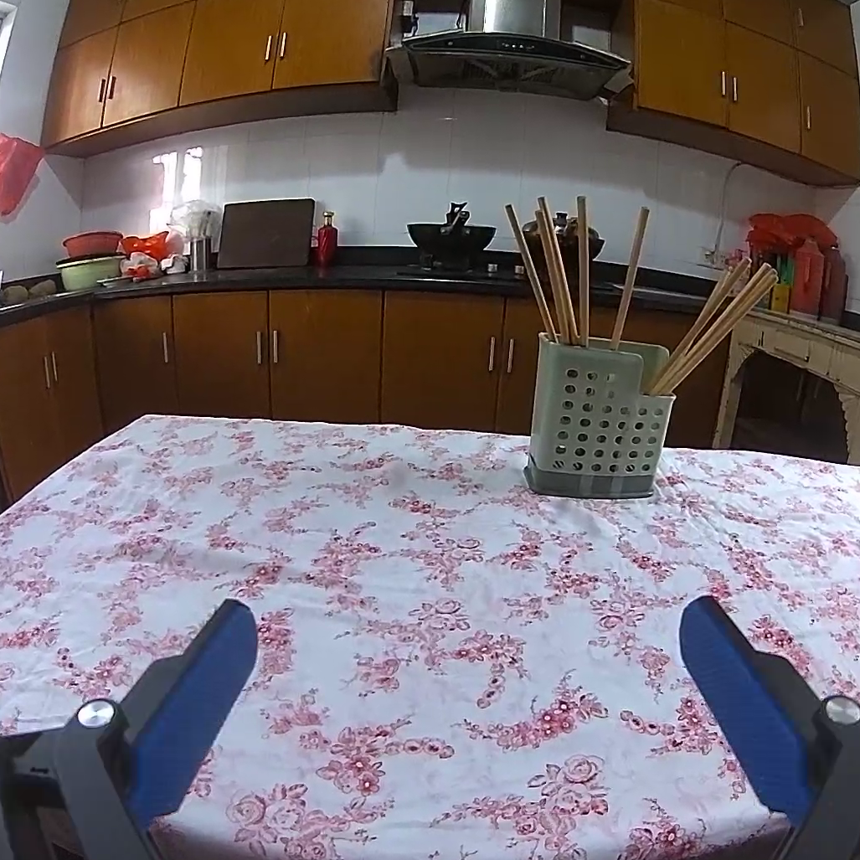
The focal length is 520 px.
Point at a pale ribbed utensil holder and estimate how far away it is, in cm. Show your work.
Pixel: (595, 443)
Opposite edges: (533, 412), (667, 426)
Size in the image = √((667 - 533)² + (426 - 412)²) = 135 px
Physical size ≈ 13.1 cm
Depth = focal length · physical size / size in the image = 520 · 13.1 / 135 = 50.5 cm
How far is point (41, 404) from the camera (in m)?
1.26
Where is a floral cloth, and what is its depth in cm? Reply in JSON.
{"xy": [470, 738], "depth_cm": 22.6}
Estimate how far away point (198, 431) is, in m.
0.57
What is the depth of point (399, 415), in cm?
168.7
